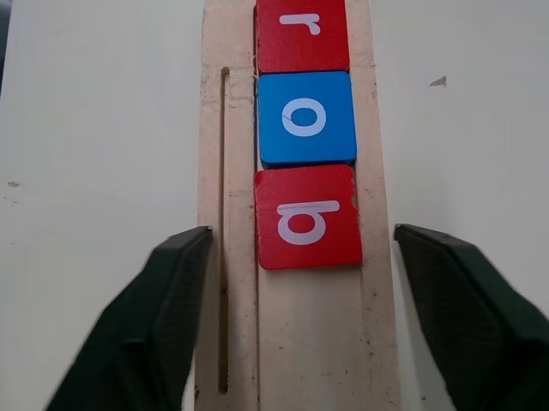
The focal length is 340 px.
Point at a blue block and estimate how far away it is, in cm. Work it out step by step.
Pixel: (305, 115)
Edges: (258, 121), (353, 116)
Span in the image = √((353 − 258)² + (121 − 116)²) = 95 px
Actual span ≈ 2.9 cm
Depth = focal length × actual span ÷ span in the image = 340 × 2.9 ÷ 95 = 10.4 cm
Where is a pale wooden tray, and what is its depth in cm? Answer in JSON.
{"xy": [302, 340], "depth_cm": 9.5}
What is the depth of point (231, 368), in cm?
9.3
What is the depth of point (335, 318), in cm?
9.6
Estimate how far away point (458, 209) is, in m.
0.112
